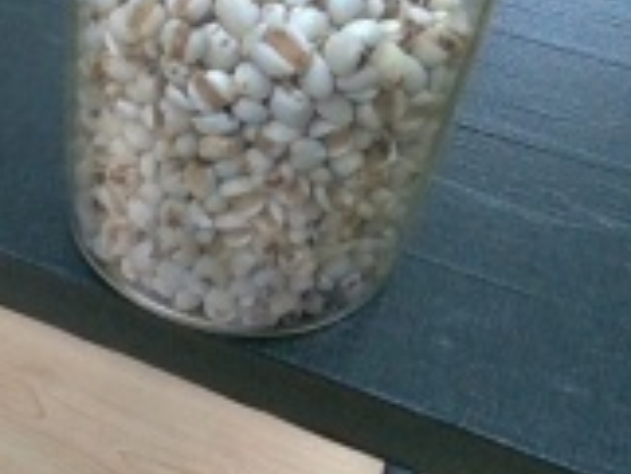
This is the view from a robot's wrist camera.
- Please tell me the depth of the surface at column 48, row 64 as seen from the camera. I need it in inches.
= 7.4
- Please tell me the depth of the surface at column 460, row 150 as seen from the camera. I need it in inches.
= 7.6
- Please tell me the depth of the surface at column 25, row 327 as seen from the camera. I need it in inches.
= 15.4
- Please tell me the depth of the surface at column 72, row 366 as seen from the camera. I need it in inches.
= 15.1
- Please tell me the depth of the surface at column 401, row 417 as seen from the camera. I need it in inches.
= 5.7
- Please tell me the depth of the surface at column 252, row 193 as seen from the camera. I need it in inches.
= 4.9
